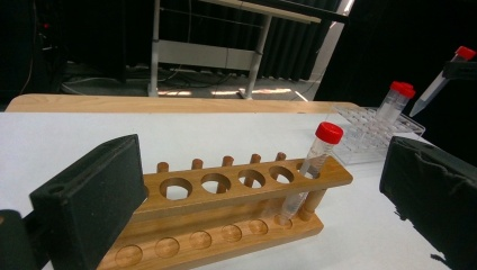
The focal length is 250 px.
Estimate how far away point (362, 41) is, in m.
1.385
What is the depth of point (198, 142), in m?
0.369
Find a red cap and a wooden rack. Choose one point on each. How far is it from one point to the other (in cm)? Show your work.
Red cap: pixel (329, 132), depth ~ 20.0 cm
Wooden rack: pixel (200, 227), depth ~ 23.0 cm
Difference across the image ~ 14.2 cm
Depth difference = 23.0 - 20.0 = 3.0 cm
Straight-line distance = sqrt(difference across the image**2 + depth difference**2) = sqrt(14.2**2 + 3.0**2) = 14.5 cm
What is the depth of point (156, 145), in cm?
34.0
